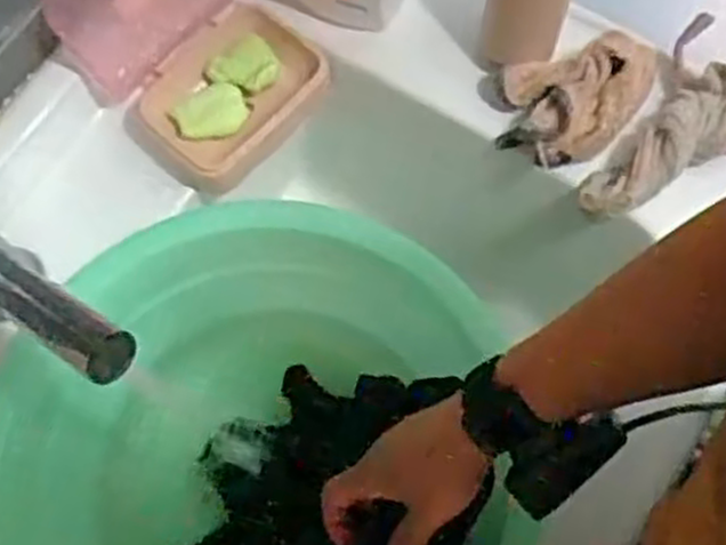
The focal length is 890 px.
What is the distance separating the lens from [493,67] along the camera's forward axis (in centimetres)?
61.5

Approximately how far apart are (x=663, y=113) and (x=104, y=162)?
0.38 meters

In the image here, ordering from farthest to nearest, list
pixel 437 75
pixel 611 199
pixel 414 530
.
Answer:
pixel 437 75, pixel 611 199, pixel 414 530

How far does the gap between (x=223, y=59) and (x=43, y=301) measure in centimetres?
24.0

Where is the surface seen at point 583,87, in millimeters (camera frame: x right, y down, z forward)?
(146, -123, 585)

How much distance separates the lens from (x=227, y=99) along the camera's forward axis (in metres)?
0.62

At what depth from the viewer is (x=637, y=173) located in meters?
0.57

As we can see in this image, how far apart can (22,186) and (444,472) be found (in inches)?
13.59

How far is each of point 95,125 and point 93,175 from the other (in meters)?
0.04

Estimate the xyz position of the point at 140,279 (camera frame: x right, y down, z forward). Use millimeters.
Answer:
(-149, 5, 598)

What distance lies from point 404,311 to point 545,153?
0.14m

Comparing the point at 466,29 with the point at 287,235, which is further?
the point at 466,29

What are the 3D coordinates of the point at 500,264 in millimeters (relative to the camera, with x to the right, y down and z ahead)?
(111, -6, 715)

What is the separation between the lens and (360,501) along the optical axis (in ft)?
1.71

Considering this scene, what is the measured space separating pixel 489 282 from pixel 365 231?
0.18 metres

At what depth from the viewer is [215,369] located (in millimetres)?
687

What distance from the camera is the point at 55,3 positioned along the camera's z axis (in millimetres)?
575

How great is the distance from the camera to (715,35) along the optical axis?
0.61 m

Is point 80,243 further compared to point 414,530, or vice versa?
point 80,243

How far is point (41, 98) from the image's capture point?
621 mm

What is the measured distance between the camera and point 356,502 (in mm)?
521

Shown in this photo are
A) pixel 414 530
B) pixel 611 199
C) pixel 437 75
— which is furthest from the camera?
pixel 437 75

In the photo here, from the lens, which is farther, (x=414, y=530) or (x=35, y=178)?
(x=35, y=178)
